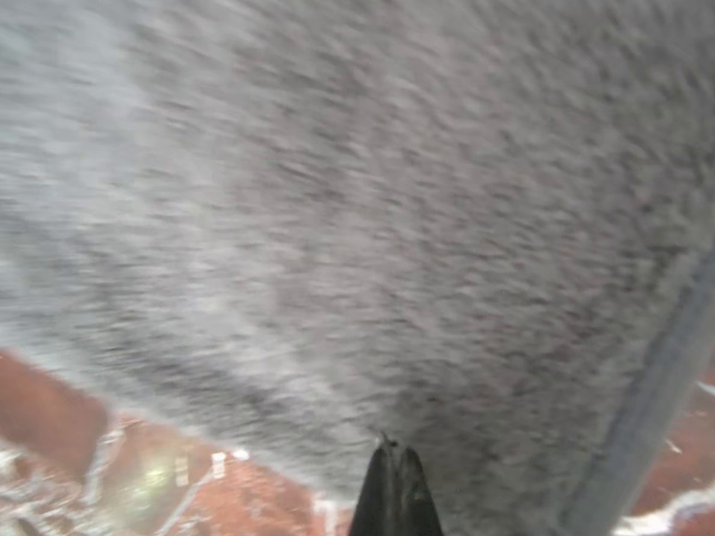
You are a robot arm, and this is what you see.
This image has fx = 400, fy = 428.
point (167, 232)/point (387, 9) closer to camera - Point (387, 9).
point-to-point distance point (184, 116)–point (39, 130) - 41 millimeters.
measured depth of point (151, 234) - 104 millimeters.
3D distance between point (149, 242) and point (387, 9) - 77 millimeters.
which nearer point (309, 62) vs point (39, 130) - Point (309, 62).
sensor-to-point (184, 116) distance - 90 millimeters.
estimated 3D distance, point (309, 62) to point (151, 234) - 57 millimeters.
